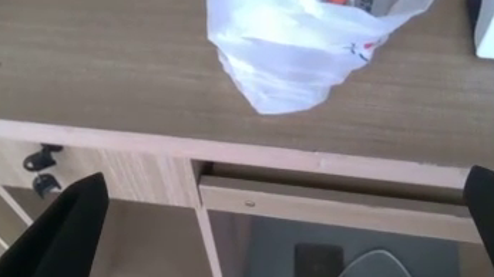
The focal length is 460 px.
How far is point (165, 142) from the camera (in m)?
0.419
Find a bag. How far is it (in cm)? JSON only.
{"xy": [282, 40], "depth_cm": 35.1}
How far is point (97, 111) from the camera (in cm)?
43.0
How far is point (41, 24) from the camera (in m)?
0.498
